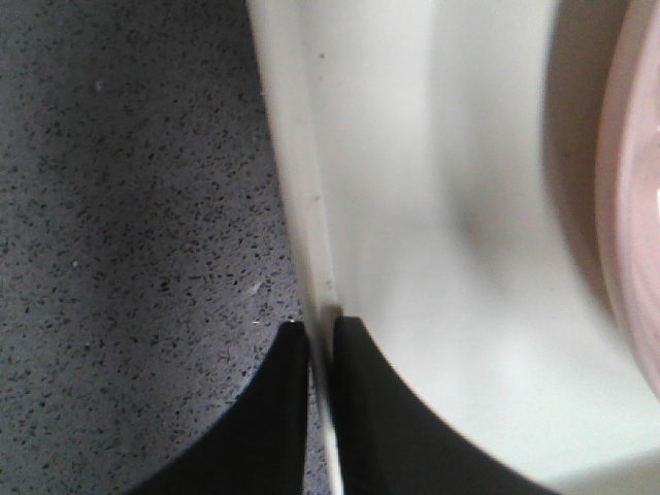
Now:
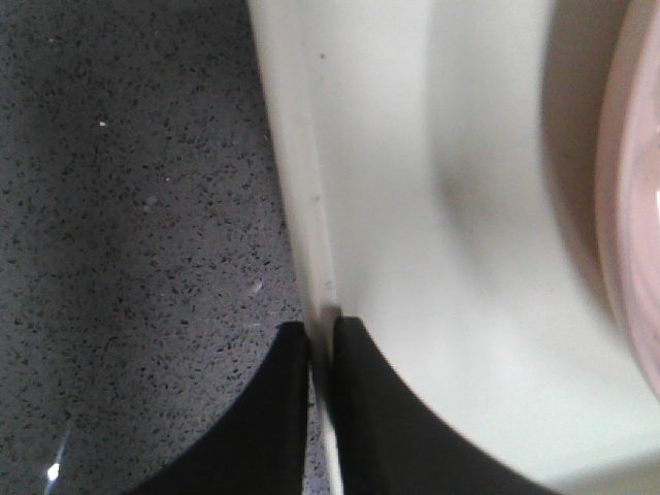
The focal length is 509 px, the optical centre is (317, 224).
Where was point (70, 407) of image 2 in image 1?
[121, 23]
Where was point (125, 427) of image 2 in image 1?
[174, 53]
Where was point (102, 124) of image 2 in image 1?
out of view
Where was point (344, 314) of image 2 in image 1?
moved
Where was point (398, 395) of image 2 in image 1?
on the gripper
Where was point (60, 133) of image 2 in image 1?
out of view
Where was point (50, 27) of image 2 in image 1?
out of view
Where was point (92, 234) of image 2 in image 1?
out of view
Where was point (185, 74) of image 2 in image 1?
out of view
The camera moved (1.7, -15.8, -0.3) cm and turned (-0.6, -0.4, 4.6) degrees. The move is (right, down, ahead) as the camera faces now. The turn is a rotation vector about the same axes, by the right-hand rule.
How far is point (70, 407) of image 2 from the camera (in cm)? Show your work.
Same point in image 1: (121, 23)
Lens distortion: small
With the camera's turn undone = (121, 23) rotated by (0.6, 0.4, -4.6) degrees = (109, 34)
Parallax in y = 34 - 407 = -373 px
Pixels from centre = 34 - 224 = -190 px
Depth = (focal length * move down - pixels from centre * move ahead) / parallax = (509 * (-15.8) - (-190) * (-0.3)) / (-373) = (-8042.2 - 57) / (-373) = -8099.2 / (-373) = 21.7 cm
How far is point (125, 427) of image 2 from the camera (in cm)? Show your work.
Same point in image 1: (174, 53)
Lens distortion: small
With the camera's turn undone = (174, 53) rotated by (0.6, 0.4, -4.6) degrees = (164, 59)
Parallax in y = 59 - 427 = -368 px
Pixels from centre = 59 - 224 = -165 px
Depth = (focal length * move down - pixels from centre * move ahead) / parallax = (509 * (-15.8) - (-165) * (-0.3)) / (-368) = (-8042.2 - 49.5) / (-368) = -8091.7 / (-368) = 22.0 cm
